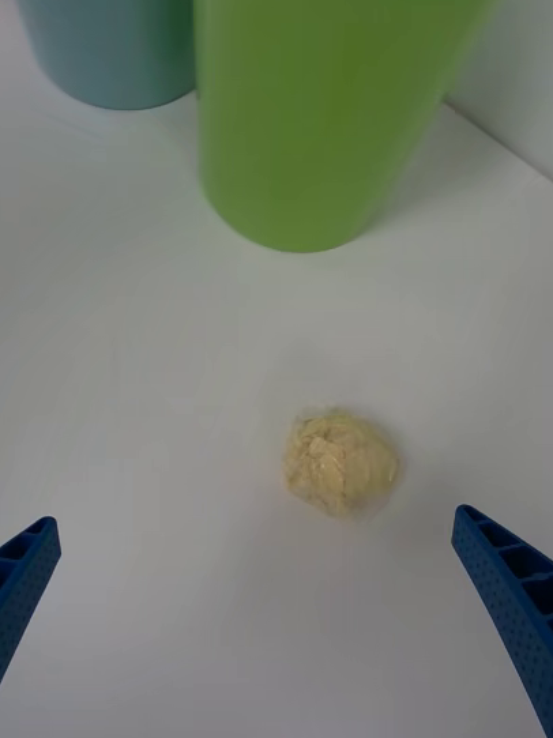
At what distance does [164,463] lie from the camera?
338 millimetres

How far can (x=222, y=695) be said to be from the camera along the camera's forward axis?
30.0cm

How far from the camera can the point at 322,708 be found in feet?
1.002

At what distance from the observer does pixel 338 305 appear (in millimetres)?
391

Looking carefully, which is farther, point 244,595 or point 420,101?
point 244,595

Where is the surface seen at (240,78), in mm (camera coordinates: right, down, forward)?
(-18, -147, 269)

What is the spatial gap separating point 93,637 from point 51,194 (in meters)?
0.302

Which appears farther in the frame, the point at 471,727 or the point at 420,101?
the point at 471,727

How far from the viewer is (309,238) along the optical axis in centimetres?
38.1

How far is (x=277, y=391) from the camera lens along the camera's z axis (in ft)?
1.192

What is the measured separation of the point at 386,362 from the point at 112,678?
26.2 centimetres

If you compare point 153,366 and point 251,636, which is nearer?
point 251,636

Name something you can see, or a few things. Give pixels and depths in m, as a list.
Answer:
- trash (341, 464): 0.299 m

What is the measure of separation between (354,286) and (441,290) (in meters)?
0.067

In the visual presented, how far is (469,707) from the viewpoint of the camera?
31.7cm

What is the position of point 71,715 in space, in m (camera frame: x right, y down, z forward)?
(-0.114, 0.192, 0.286)

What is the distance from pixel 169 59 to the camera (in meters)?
0.392

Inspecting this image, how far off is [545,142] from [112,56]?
0.344 metres
